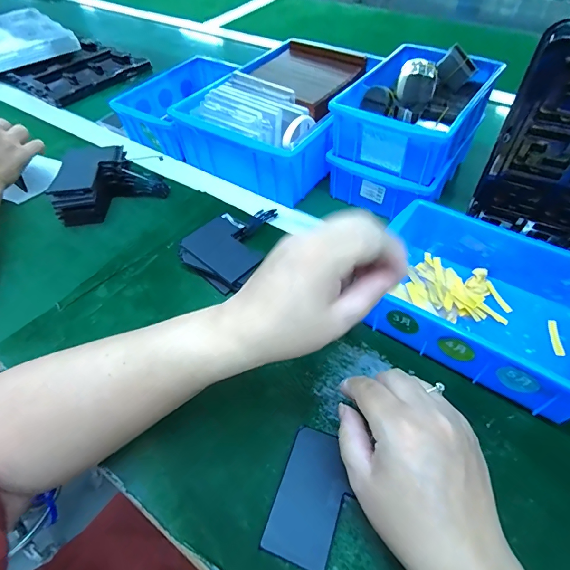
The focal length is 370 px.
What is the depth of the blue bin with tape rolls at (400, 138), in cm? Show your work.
Opposite edges: (338, 94), (467, 138)
Real size ≈ 15.8 cm
Apparent size = sqrt((467 - 338)^2 + (138 - 94)^2) = 136 px
Depth = focal length * real size / apparent size = 370 * 15.8 / 136 = 43.0 cm
